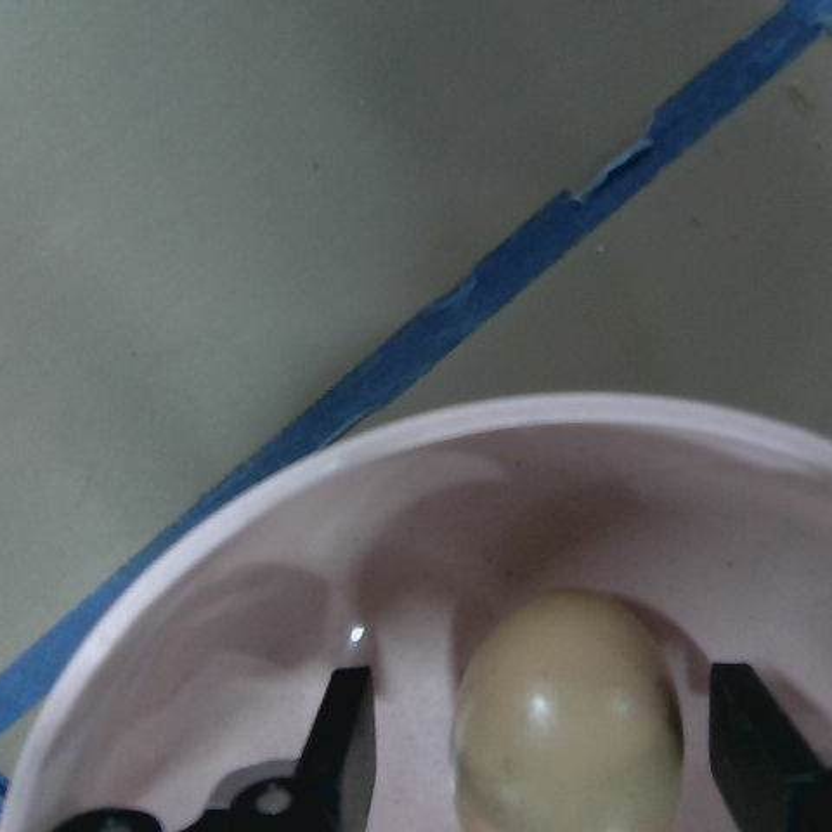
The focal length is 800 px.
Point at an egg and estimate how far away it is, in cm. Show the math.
Position in the image: (565, 728)
Edges: (456, 711), (678, 711)
Size in pixels = 678 - 456 = 222 px
Real size ≈ 4.0 cm
Depth = focal length · real size / size in pixels = 800 · 4.0 / 222 = 14.4 cm
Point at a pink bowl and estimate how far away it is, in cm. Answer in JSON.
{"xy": [767, 546], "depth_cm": 15.3}
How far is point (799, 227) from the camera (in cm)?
16.1
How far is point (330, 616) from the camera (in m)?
0.158
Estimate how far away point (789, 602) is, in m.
0.155
